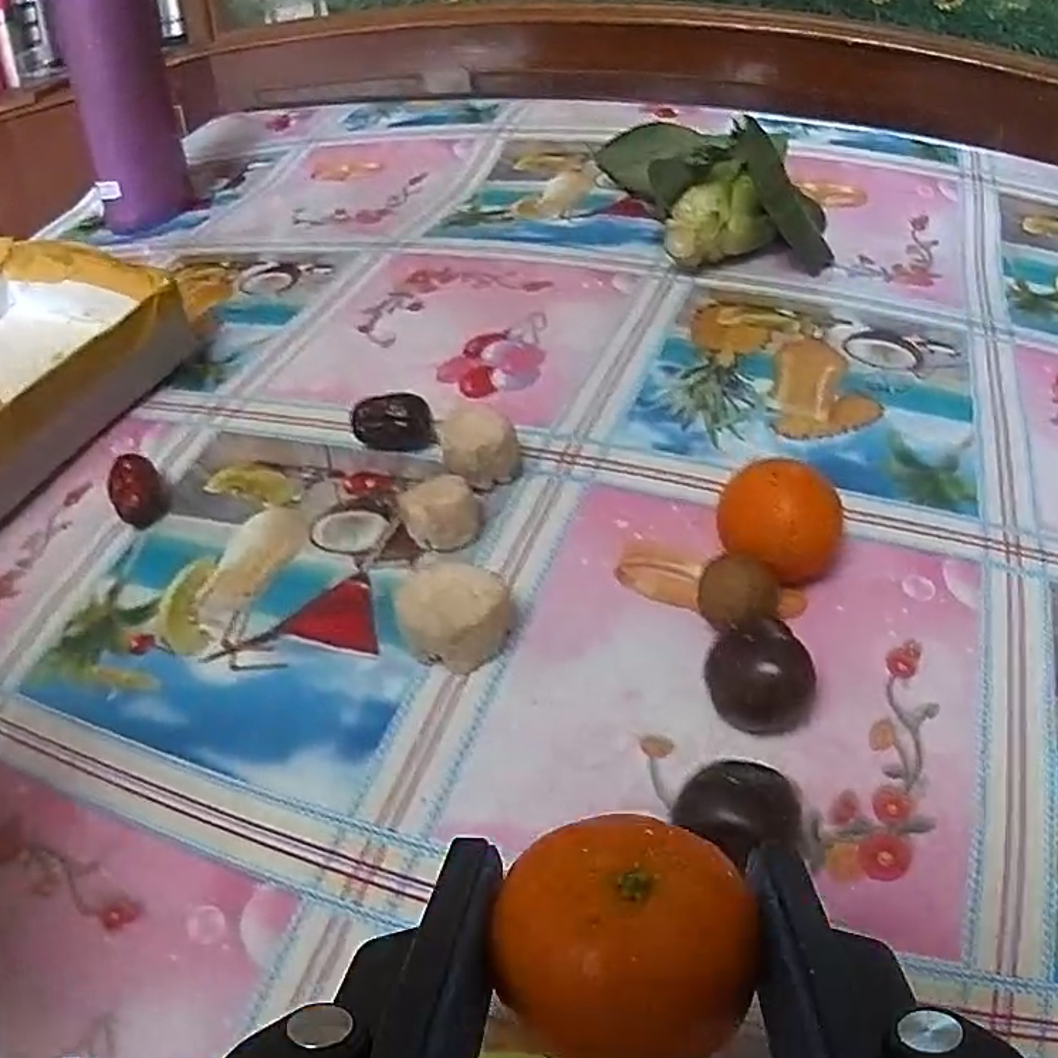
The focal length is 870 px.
What's the spatial distance between the tall purple bottle at (120, 134) and the orange at (774, 513)? Report lengths in centimetres. Answer: 48.0
how wide is the orange at (774, 513), more than 1.7 centimetres? Answer: yes
Identify whichever of the tall purple bottle at (120, 134) and the orange at (774, 513) lies farther from the camera. Answer: tall purple bottle
